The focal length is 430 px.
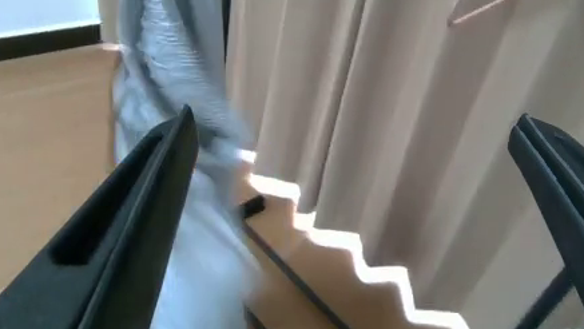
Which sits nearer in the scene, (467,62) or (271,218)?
(467,62)

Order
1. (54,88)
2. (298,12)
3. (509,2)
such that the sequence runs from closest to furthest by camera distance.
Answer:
1. (509,2)
2. (298,12)
3. (54,88)

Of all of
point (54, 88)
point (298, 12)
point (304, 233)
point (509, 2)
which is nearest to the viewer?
point (509, 2)

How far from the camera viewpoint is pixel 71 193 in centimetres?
130.4

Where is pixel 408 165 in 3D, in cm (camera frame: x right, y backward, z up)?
(24.5, -90.2, -0.2)

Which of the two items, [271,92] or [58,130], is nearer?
[271,92]

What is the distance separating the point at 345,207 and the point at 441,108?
0.43 meters

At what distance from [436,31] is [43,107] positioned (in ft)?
4.65

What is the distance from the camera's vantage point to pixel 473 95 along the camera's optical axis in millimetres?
760

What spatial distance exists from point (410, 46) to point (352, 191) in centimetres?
41.3

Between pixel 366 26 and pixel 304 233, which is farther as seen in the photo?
pixel 304 233

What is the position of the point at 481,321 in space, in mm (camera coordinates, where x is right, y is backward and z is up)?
(434, -973, -359)

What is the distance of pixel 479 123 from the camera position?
77.9 cm

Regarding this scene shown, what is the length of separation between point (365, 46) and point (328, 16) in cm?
12.3

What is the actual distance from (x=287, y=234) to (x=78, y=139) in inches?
30.96

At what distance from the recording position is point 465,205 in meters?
0.87

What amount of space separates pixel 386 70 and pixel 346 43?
0.361ft

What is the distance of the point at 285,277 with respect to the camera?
1.10m

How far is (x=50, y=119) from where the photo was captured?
1545 mm

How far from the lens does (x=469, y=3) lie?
26.53 inches

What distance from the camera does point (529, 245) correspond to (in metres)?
0.80

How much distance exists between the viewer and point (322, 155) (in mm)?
1130

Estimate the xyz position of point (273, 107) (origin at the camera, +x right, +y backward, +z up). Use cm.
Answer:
(-4.6, -112.3, 14.6)
